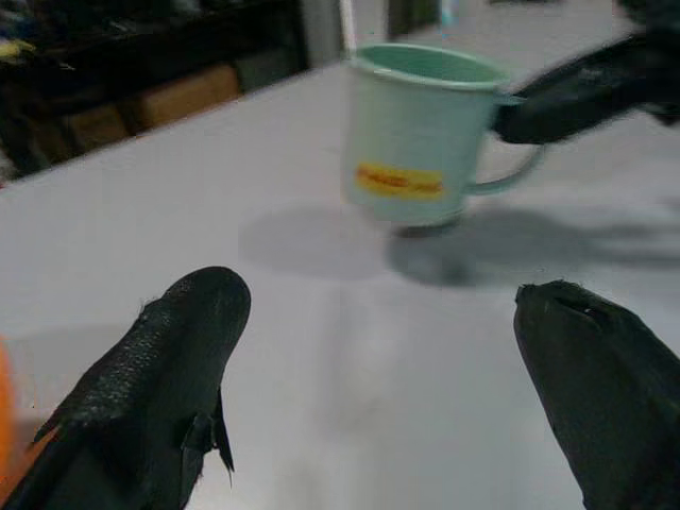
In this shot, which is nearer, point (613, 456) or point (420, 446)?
point (613, 456)

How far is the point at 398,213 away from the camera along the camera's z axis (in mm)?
233

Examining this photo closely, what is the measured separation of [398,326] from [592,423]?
0.592 ft

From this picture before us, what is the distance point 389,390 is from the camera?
222mm

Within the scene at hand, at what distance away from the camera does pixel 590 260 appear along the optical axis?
0.278m

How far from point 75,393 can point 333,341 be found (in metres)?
0.195

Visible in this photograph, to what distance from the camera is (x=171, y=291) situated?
8.3 cm

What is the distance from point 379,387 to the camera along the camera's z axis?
224mm

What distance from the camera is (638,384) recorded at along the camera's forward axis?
0.064 meters

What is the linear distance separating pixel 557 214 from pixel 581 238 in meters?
0.029

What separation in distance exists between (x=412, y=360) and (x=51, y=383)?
210 mm

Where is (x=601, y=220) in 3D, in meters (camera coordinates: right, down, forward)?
(0.183, -0.025, 0.306)

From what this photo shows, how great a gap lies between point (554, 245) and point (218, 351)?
0.267m

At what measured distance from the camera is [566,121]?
8.14 inches

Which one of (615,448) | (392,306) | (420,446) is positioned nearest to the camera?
(615,448)

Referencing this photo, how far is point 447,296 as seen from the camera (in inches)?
10.50

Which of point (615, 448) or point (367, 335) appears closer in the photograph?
point (615, 448)

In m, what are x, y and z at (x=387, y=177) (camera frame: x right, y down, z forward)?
(0.022, -0.040, 0.223)

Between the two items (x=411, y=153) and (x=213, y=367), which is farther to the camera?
(x=411, y=153)

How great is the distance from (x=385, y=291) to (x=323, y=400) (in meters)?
0.084

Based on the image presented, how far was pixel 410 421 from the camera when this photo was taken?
208 millimetres

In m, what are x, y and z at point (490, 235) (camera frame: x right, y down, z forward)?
(0.103, -0.014, 0.306)

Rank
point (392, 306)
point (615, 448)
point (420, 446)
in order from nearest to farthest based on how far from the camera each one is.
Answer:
point (615, 448), point (420, 446), point (392, 306)
